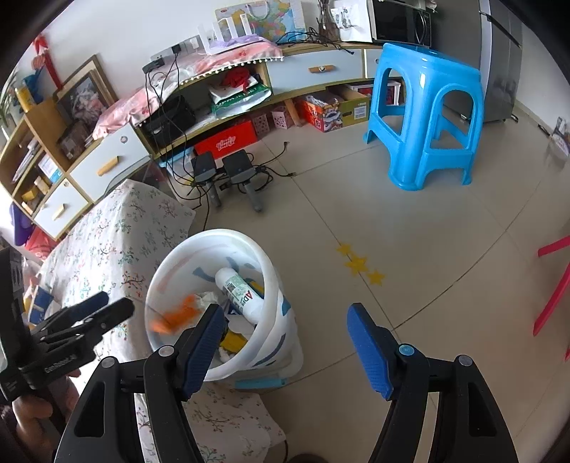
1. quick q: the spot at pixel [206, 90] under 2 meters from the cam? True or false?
True.
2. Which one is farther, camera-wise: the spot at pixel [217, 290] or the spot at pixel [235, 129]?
spot at pixel [235, 129]
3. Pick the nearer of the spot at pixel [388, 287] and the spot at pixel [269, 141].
spot at pixel [388, 287]
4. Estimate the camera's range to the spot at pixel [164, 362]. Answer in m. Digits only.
0.064
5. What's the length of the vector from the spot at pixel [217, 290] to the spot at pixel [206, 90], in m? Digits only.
0.899
